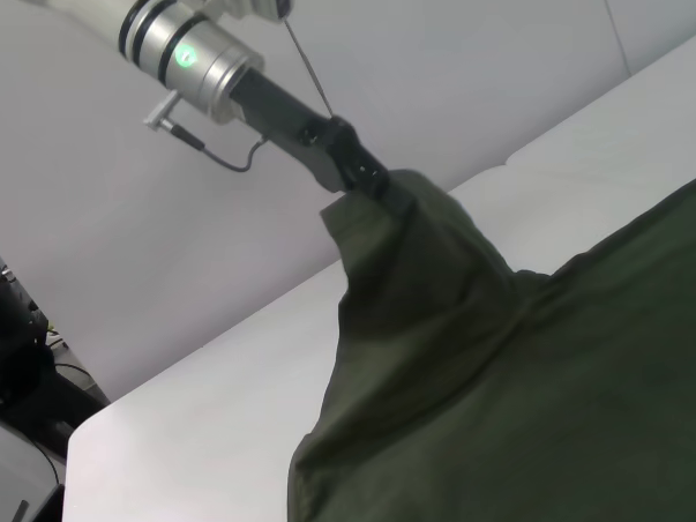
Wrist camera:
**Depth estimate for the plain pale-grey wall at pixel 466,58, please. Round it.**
Roughly 34 in.

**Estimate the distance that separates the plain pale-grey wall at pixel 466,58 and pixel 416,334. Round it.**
Roughly 18 in.

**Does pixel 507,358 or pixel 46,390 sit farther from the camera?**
Pixel 46,390.

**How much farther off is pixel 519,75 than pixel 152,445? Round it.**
Roughly 9 in.

